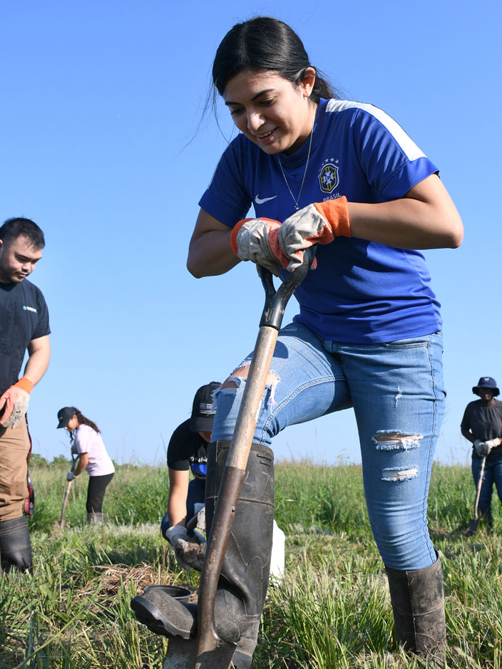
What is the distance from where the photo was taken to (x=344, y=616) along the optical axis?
276 cm

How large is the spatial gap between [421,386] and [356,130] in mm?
922

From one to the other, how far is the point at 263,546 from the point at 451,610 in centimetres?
141

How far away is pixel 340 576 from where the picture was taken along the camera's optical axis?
12.0 feet

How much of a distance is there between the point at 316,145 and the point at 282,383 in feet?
2.97

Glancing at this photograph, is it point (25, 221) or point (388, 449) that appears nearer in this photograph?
point (388, 449)

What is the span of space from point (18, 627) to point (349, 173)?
7.78 ft

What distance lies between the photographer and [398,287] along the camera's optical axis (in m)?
2.50

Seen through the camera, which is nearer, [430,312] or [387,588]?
[430,312]

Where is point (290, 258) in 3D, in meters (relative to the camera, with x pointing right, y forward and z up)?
(0.13, 2.22, 0.24)

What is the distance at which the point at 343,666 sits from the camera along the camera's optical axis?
2.36 meters

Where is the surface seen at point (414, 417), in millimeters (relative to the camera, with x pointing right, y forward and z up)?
(573, 2459, -289)

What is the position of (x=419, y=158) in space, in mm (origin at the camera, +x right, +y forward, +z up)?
(557, 2309, 582)

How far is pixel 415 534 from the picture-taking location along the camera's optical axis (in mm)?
2513

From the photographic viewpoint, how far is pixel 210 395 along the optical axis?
188 inches

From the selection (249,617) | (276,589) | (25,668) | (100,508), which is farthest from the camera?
(100,508)

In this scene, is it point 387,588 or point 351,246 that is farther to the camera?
point 387,588

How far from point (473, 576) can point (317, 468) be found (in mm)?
7956

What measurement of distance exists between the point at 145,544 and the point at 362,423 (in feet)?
9.67

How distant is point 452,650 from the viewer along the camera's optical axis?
2.65 metres

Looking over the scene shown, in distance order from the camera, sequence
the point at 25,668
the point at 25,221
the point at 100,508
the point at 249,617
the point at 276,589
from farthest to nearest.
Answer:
the point at 100,508 → the point at 25,221 → the point at 276,589 → the point at 25,668 → the point at 249,617

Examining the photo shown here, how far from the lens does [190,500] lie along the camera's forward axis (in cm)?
508

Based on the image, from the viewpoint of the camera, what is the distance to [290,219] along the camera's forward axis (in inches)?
87.3
